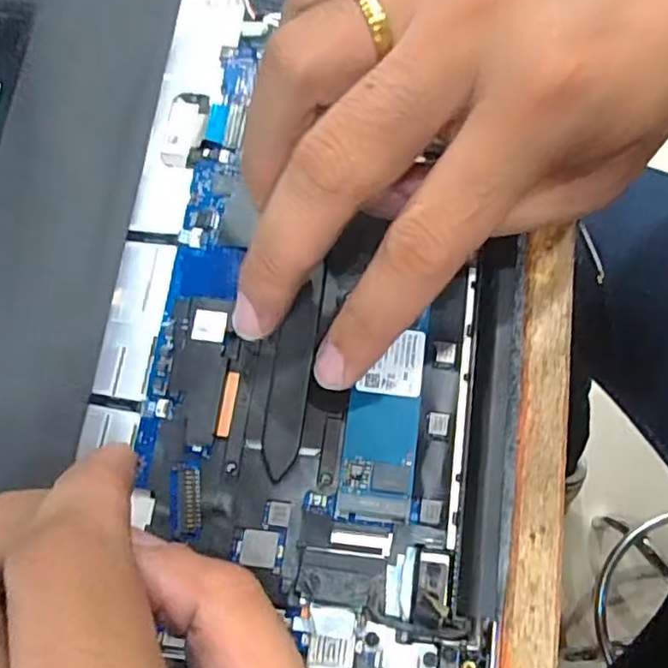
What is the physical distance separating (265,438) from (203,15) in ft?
0.552

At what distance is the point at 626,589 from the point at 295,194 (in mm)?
944

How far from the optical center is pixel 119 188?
9.28 inches

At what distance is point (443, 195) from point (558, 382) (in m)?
0.090

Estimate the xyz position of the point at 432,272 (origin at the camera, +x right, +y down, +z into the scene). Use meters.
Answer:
(0.025, -0.013, 0.162)

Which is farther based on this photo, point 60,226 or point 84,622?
point 60,226

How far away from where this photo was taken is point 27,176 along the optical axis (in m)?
0.238

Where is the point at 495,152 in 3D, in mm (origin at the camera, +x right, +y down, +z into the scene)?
(38, -40, 153)

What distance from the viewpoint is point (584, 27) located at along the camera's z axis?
0.505ft

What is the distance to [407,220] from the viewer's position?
6.40 inches

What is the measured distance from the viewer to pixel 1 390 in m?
0.204

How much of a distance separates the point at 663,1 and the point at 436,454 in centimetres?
12.8

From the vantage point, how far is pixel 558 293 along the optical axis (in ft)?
0.750

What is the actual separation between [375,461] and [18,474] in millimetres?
108

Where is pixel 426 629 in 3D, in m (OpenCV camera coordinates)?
(0.027, 0.085, 0.165)

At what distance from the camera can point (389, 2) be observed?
0.168 m

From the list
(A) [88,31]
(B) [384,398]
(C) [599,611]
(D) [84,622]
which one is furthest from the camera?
(C) [599,611]

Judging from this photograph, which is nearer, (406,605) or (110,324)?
(406,605)

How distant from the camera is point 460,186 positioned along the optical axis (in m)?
0.156

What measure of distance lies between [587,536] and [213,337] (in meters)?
0.871

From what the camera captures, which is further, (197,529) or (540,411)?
(540,411)

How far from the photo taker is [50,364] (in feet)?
0.682

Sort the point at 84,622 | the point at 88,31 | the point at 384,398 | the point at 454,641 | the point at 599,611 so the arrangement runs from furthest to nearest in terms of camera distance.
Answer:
the point at 599,611
the point at 88,31
the point at 384,398
the point at 454,641
the point at 84,622
